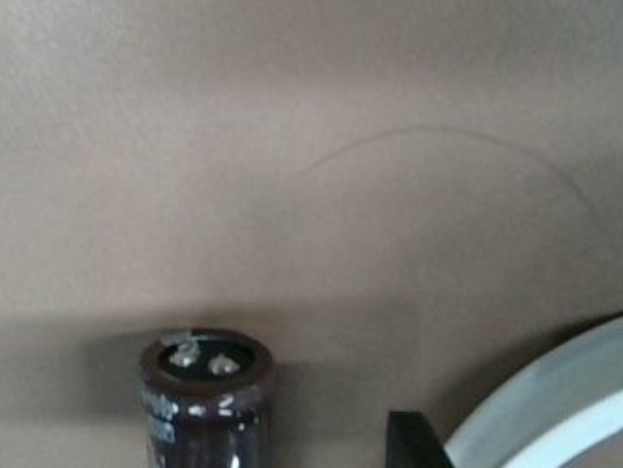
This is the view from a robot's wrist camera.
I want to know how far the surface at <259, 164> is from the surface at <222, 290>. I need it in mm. 31
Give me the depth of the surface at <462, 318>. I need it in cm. 17.2
